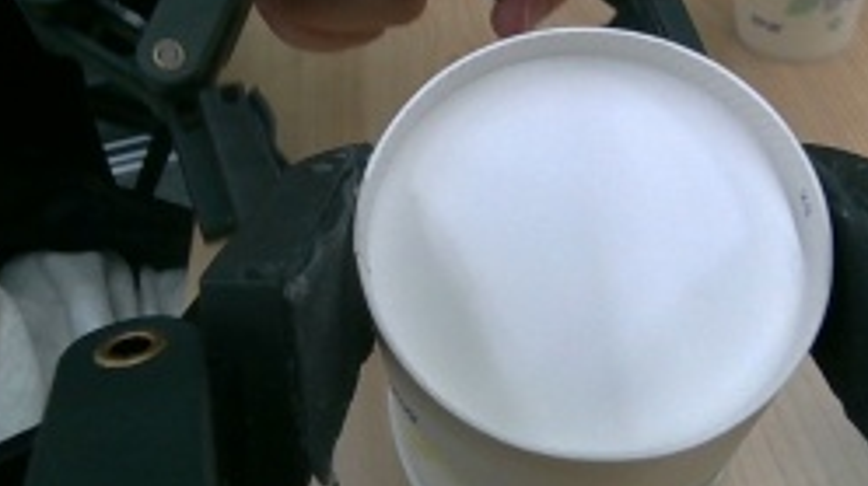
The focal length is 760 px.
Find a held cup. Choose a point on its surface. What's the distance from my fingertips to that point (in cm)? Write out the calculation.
Where the fingertips would meet: pixel (578, 218), depth ≈ 11.2 cm
Held cup: pixel (593, 249), depth ≈ 8.5 cm
Forward = object depth − fingertip depth = 8.5 − 11.2 = -2.7 cm
Right of the fingertips ≈ -0.1 cm
Down from the fingertips ≈ 0.2 cm
Total distance = √(forward² + right² + down²) = √((-2.7)² + (-0.1)² + 0.2²) = 2.7 cm
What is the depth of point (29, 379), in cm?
26.2
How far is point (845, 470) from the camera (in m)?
0.225
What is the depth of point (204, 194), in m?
0.123
